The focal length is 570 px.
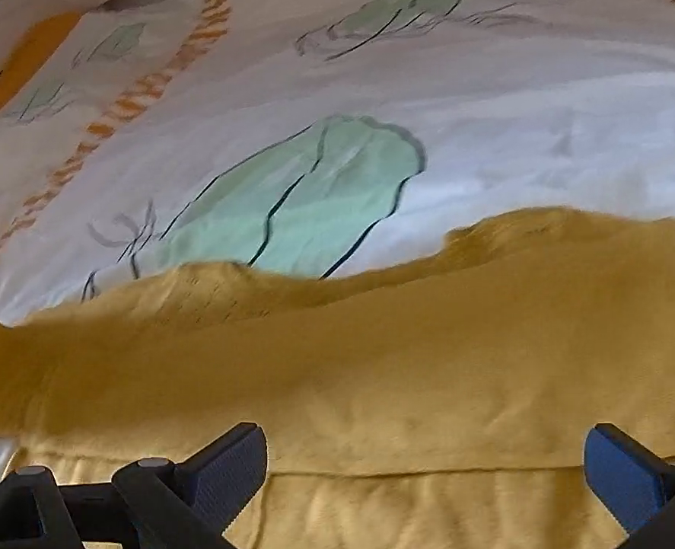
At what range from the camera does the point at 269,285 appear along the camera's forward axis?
0.368 metres

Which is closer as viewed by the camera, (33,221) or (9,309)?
(9,309)

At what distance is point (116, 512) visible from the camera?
0.086 meters

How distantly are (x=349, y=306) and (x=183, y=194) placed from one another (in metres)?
0.292

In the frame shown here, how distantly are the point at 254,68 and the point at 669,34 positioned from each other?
54.3 centimetres

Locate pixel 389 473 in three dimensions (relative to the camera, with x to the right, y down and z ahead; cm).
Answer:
(2.0, 8.0, 22.0)

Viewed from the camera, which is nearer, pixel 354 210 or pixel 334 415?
pixel 334 415

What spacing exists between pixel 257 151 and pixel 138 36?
2.294 feet

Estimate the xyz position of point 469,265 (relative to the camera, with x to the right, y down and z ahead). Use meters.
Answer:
(0.071, -0.005, 0.301)

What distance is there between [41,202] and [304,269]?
1.614ft

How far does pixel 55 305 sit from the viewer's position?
0.445m

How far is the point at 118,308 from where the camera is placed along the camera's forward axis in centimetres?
41.3

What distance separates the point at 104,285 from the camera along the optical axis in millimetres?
446

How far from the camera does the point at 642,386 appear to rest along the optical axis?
0.664 feet

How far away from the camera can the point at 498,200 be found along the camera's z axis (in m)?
0.340

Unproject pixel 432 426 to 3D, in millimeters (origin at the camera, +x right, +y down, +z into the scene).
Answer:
(39, 63, 230)

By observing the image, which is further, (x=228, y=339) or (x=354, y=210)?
(x=354, y=210)

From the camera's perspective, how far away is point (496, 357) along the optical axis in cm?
24.4

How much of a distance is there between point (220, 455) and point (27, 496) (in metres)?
0.042

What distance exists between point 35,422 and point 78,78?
2.503 feet

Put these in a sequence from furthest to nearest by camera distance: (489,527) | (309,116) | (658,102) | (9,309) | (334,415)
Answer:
(309,116) → (9,309) → (658,102) → (334,415) → (489,527)

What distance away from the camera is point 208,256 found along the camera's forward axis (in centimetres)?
42.9

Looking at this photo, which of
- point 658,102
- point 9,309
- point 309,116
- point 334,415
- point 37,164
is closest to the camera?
point 334,415
